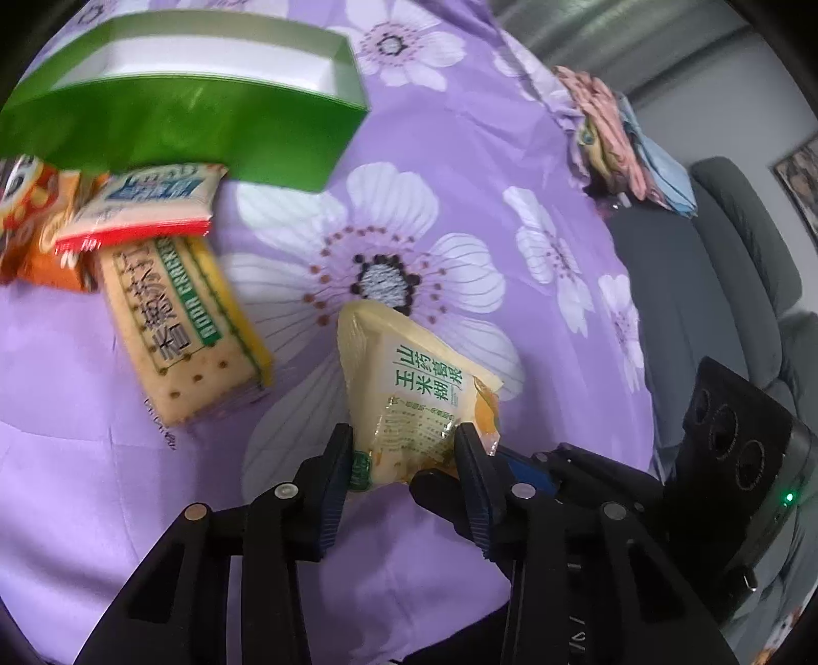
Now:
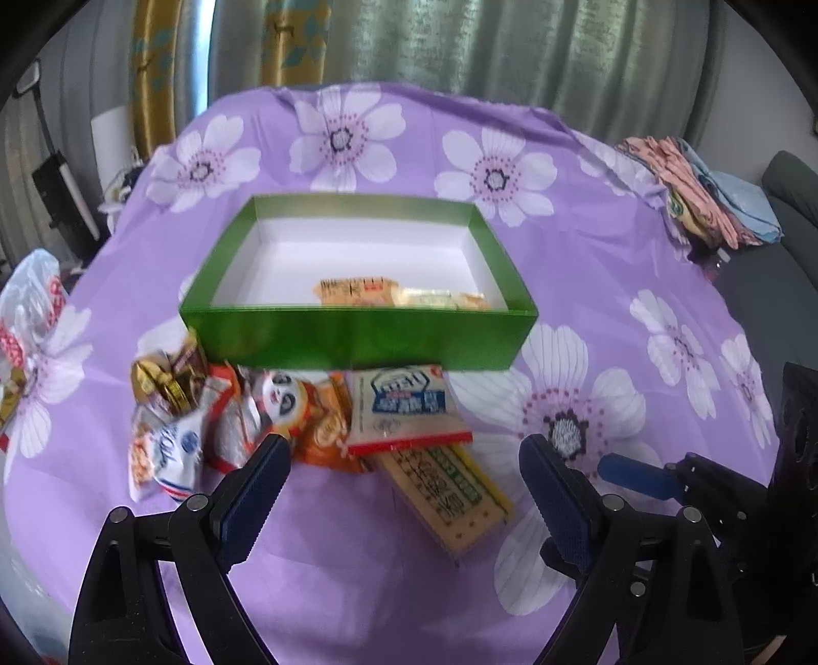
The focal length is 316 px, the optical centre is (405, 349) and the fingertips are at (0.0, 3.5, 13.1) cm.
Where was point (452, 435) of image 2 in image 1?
[182, 224]
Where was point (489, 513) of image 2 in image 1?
[229, 365]
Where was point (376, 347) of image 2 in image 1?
[160, 140]
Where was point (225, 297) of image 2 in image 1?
out of view
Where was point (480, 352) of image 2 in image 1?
[284, 157]
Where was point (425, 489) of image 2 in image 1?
[141, 314]
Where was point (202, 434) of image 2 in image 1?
out of view
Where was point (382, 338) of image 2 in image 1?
[170, 127]
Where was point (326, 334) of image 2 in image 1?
[113, 124]
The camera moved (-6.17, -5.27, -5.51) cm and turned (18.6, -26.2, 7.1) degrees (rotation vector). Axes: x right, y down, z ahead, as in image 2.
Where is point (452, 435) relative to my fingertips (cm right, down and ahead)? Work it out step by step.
Match in image 1: (182, 224)
Lens distortion: too large to triangulate
Depth ~ 17.3 cm
Right of the camera = (x - centre x) * depth / focal length = (452 - 405) * 17.3 / 316 = 2.6 cm
Down from the camera = (y - centre y) * depth / focal length = (435 - 349) * 17.3 / 316 = 4.7 cm
From the fingertips = (right, down, depth) - fingertips = (2.6, 4.7, 17.3) - (0.0, 3.5, 13.1) = (2.6, 1.2, 4.2) cm
Between the fingers? no
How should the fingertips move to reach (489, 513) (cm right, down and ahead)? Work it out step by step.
Match in image 1: (229, 365)
Lens distortion: too large to triangulate
Depth ~ 16.8 cm
Right of the camera ~ 5.1 cm
Down from the camera ~ 9.9 cm
From the fingertips = (right, down, depth) - fingertips = (5.1, 9.9, 16.8) - (0.0, 3.5, 13.1) = (5.1, 6.4, 3.7) cm
Between the fingers? no
